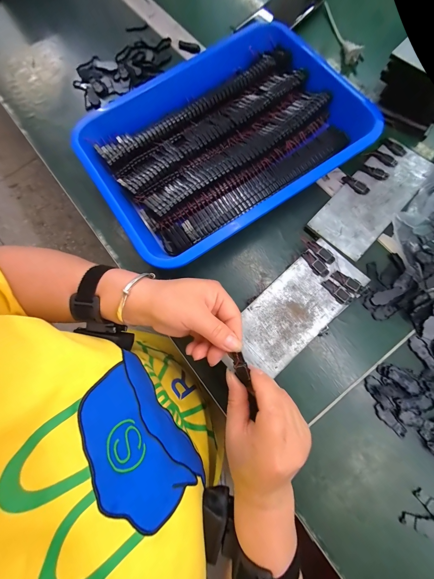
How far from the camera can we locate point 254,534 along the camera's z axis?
216mm

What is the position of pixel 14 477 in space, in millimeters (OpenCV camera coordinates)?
(-124, 115, 144)

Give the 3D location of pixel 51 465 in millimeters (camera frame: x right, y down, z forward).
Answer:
(-112, 120, 160)

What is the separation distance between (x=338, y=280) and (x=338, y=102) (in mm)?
273

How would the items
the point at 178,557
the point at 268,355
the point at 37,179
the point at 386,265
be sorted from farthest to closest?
1. the point at 37,179
2. the point at 386,265
3. the point at 268,355
4. the point at 178,557

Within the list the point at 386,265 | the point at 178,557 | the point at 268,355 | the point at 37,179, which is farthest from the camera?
the point at 37,179

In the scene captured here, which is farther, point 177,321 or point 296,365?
point 296,365

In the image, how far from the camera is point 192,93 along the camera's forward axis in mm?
365

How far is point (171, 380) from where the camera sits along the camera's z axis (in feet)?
1.052

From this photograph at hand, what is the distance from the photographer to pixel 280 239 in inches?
12.78

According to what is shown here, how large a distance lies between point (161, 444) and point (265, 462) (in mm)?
98

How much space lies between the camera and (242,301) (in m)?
0.295

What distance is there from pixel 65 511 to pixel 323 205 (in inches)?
15.68

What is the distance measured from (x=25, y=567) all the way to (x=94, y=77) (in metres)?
0.594

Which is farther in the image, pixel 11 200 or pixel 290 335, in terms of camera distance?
pixel 11 200

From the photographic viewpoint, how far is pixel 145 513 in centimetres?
18.2

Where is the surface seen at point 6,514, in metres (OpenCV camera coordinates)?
(-0.121, 0.129, 0.135)

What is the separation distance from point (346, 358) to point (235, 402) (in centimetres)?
15.4

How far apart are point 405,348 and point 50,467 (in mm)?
365

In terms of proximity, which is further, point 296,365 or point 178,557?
point 296,365

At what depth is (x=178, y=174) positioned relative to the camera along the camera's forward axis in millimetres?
334

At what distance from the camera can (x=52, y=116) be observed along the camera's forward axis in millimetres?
406

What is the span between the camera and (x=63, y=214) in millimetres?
1237
